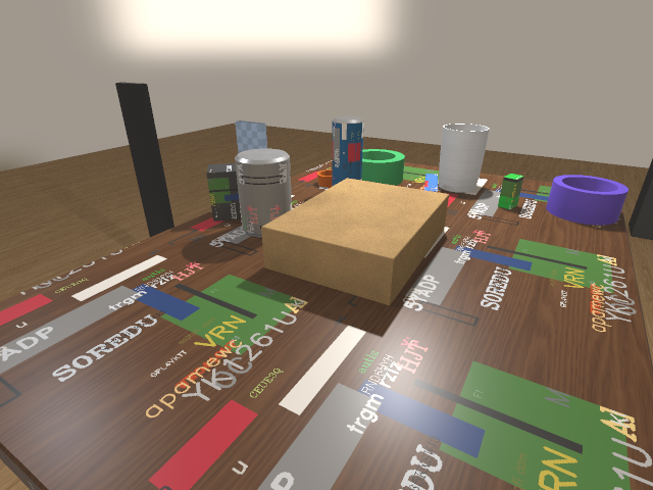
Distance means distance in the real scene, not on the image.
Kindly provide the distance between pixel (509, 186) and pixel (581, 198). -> approximately 100 mm
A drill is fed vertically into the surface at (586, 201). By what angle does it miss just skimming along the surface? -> approximately 0 degrees
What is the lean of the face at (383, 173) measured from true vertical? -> approximately 0 degrees
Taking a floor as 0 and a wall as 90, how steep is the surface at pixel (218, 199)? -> approximately 90 degrees
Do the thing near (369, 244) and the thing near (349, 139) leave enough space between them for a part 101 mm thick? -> no
